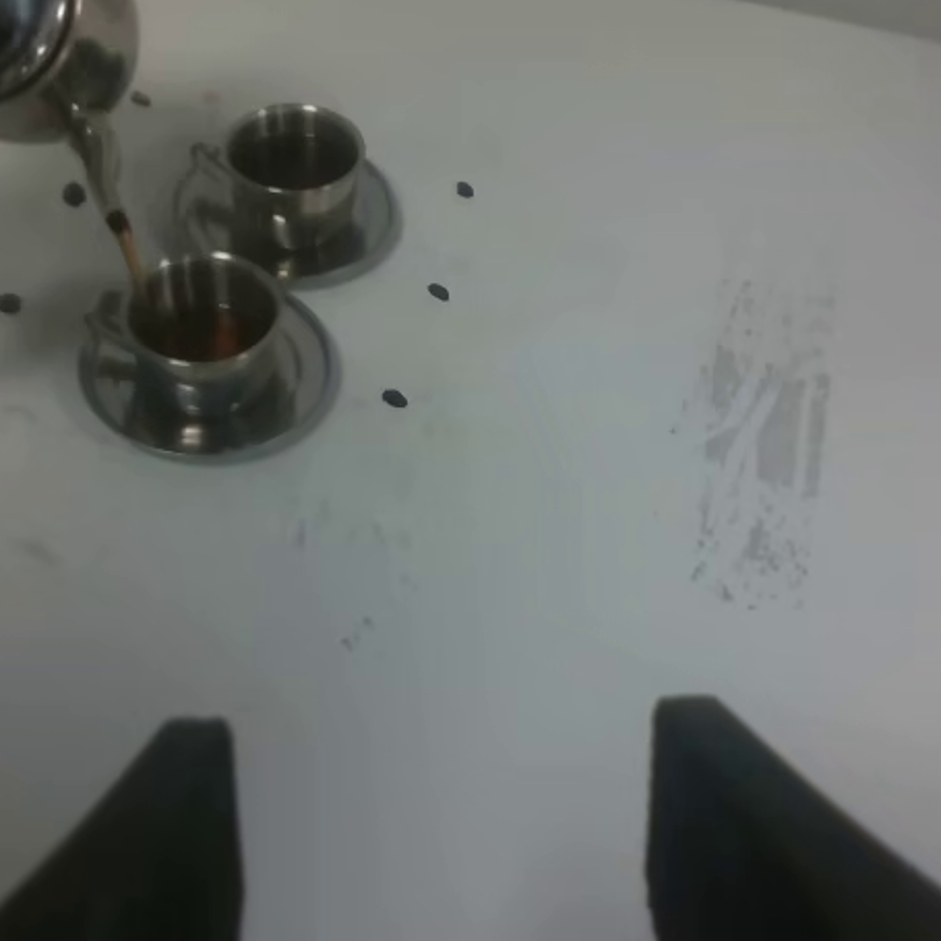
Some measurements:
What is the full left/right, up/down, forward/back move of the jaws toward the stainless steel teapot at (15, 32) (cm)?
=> Left by 10.7 cm; up by 4.8 cm; forward by 27.5 cm.
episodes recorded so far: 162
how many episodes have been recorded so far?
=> 162 episodes
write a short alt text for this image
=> a metal pot pouring a brown drink into one of two metal cups on a pale surface.
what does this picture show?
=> it shows two metal cups on saucers, one of them being filled from a metal pot, with the dark fingers of a gripper in the foreground.
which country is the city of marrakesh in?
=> marrakesh is in morocco.
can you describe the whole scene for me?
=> a shiny metal pot at the top left is pouring a brown drink into a metal cup on a saucer, with a second filled cup and saucer just behind it. small dark bean-like bits are scattered around them on a pale, scuffed surface. two dark, blurry gripper fingers poke in from the bottom edge.
